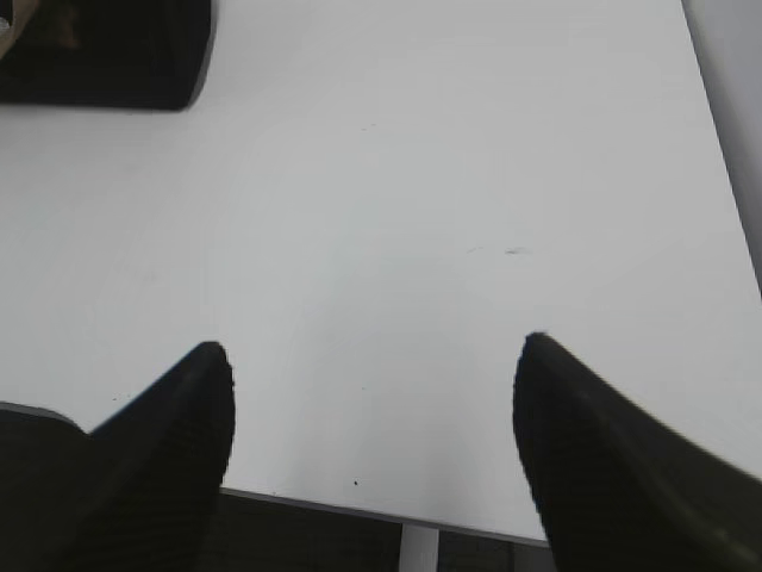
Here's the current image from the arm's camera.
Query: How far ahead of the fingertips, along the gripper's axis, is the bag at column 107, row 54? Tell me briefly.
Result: Looks like 12.7 inches.
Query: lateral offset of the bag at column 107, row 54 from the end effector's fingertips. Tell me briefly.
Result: Maybe 6.9 inches to the left.
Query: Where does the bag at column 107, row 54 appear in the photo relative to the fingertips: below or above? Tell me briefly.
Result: In the photo, the bag at column 107, row 54 is above the fingertips.
